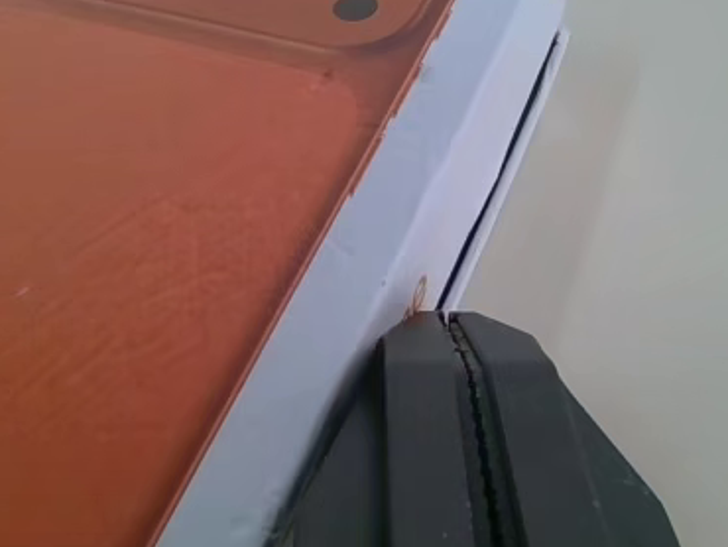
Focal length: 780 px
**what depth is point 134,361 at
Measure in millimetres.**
About 83 millimetres from the camera.

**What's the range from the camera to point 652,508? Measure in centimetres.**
I'd estimate 6.3 centimetres.

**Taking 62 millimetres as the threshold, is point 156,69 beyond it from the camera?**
yes

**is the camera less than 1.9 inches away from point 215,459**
no

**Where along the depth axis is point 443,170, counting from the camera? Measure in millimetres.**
The depth is 95 millimetres.

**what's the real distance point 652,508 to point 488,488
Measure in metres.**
About 0.013 metres, straight-line.

